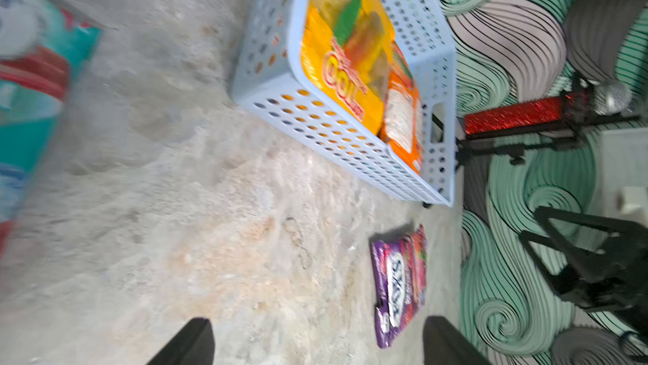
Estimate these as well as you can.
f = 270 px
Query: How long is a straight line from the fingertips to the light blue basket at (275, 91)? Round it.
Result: 14 cm
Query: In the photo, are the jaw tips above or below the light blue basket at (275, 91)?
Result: below
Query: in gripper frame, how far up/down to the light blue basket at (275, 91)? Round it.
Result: up by 5 cm
